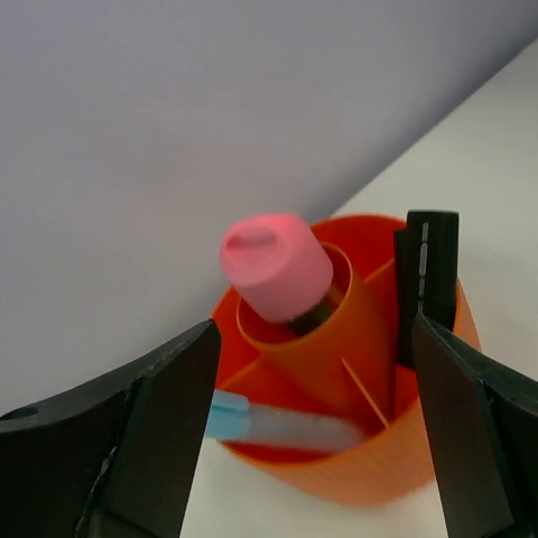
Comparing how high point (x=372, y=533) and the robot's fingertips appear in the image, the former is lower.
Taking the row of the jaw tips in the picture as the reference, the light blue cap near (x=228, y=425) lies below it.
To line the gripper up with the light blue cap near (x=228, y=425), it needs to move 3.9 cm left.
